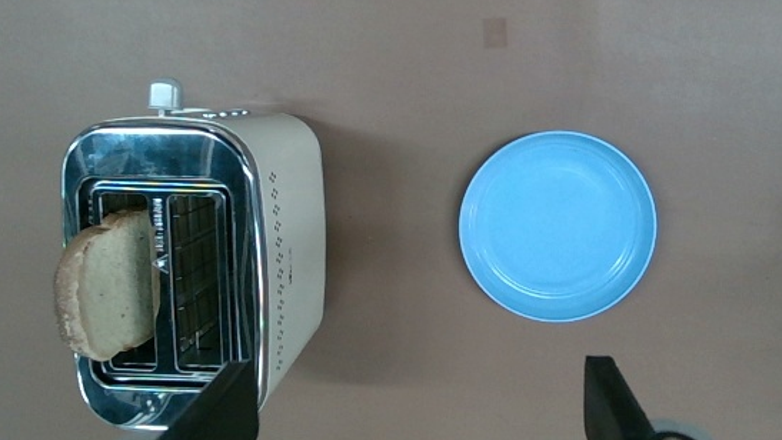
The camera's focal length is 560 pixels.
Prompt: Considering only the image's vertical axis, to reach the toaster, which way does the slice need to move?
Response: up

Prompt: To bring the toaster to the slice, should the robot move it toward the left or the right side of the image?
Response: left

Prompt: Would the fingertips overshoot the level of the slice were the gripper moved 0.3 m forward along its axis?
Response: yes

